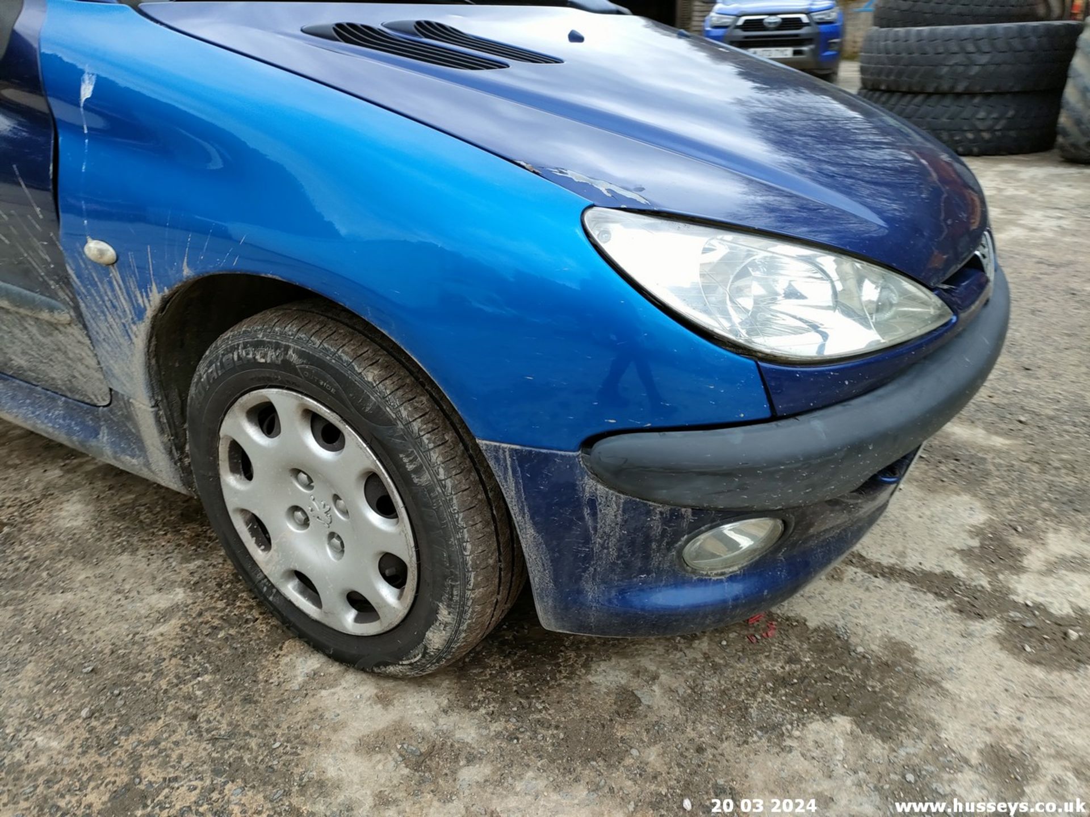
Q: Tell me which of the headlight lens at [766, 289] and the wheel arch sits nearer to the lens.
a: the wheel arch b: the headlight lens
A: b
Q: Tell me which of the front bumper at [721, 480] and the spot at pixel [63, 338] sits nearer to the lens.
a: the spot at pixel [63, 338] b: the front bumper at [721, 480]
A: b
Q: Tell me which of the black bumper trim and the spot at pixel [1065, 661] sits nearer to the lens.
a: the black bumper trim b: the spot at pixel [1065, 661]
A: a
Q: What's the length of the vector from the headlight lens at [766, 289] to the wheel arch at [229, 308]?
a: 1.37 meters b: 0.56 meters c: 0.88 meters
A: c
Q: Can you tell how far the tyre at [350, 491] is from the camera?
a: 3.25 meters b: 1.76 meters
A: b
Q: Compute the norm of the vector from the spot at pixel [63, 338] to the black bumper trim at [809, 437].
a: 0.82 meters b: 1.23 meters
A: b
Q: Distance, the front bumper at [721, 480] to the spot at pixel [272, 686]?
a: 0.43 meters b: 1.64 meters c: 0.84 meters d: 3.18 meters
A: c
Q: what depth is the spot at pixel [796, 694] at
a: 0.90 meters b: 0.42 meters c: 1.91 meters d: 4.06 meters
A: c
